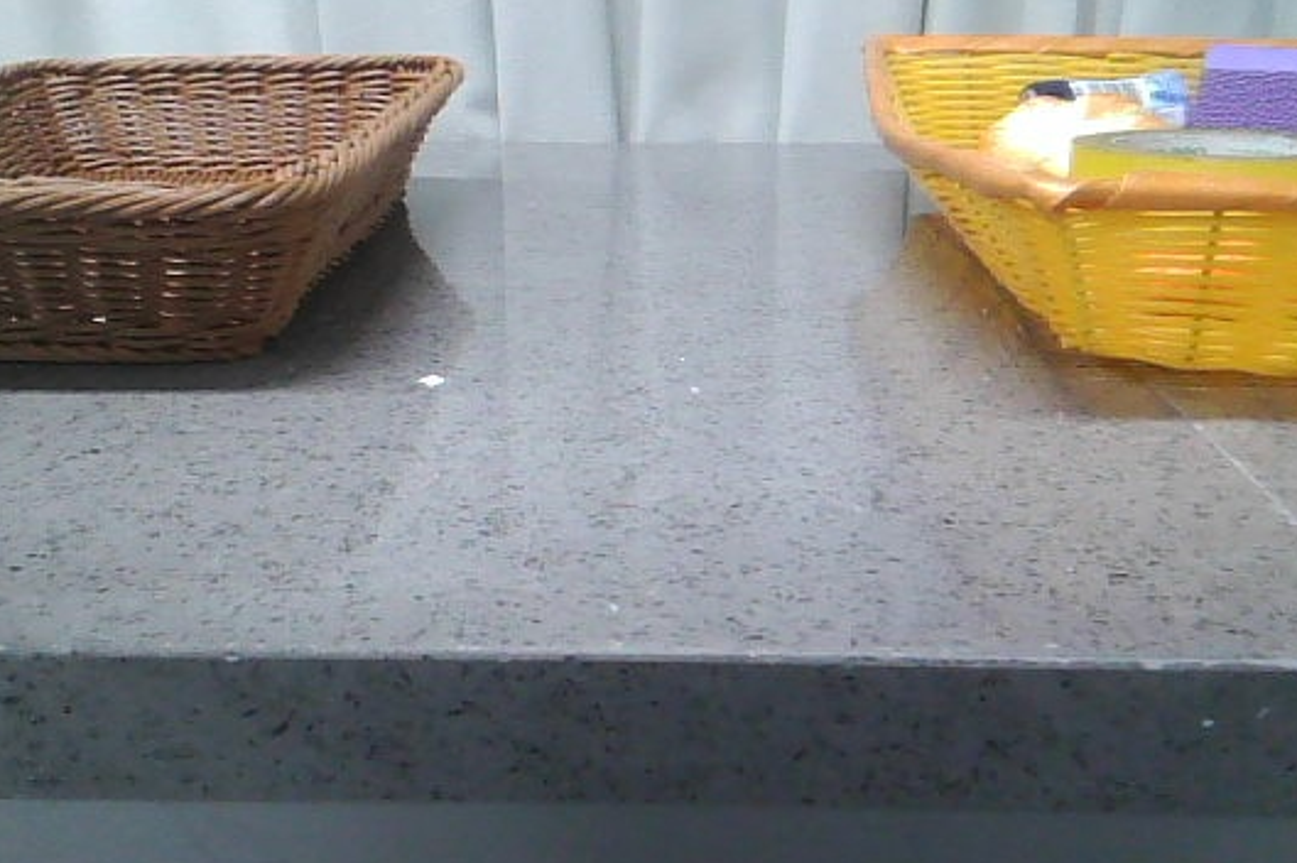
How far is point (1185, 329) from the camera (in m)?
0.36
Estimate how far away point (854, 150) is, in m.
0.83
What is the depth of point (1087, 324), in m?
0.37
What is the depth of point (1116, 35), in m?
0.82
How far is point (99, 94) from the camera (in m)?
0.66
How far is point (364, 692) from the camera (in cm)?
25.5
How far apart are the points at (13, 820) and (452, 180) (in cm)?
62.8
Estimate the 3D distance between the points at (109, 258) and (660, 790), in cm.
24.1
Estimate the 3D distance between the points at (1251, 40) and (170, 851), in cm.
84.7
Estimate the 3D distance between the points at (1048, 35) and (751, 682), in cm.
71.5
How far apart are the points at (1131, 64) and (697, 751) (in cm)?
57.1
